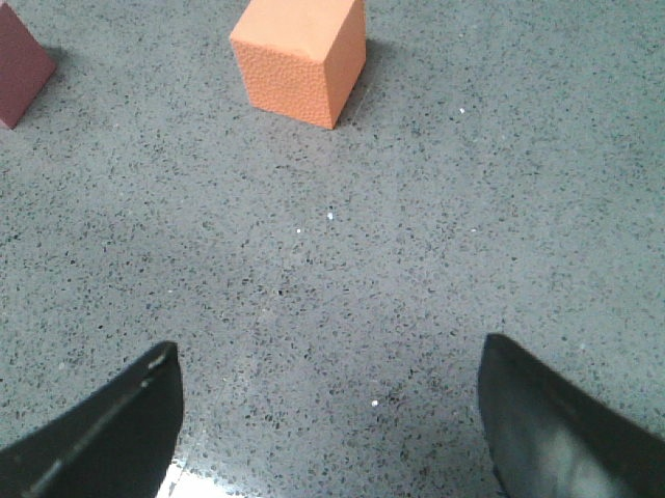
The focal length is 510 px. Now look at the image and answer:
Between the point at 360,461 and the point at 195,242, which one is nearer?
the point at 360,461

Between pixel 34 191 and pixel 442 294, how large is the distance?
10.44 inches

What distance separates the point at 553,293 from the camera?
27.6cm

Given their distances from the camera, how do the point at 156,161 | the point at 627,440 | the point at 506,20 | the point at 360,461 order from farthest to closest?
the point at 506,20 → the point at 156,161 → the point at 360,461 → the point at 627,440

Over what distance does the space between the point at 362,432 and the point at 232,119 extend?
21.4cm

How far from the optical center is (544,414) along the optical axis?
0.283 ft

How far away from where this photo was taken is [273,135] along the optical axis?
1.107 ft

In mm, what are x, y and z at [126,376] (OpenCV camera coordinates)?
(-38, 26, 96)

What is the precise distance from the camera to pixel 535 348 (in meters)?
0.265

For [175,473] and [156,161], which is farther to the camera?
[156,161]

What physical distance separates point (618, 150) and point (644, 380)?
0.135 m

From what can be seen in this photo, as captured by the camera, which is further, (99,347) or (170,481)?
(99,347)

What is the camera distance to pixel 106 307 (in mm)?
295

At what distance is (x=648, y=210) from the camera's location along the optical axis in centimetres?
29.1

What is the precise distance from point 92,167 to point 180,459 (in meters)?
0.194

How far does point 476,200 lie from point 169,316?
0.190 meters

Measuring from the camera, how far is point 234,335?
0.281 meters

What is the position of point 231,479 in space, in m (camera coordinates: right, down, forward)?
(-0.048, 0.118, 0.251)

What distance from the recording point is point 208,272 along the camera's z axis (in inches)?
11.78

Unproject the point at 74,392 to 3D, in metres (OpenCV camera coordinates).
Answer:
(-0.136, 0.083, 0.276)

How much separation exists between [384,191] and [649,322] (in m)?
0.156

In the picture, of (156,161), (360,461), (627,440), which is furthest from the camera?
(156,161)

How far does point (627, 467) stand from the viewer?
0.067 meters
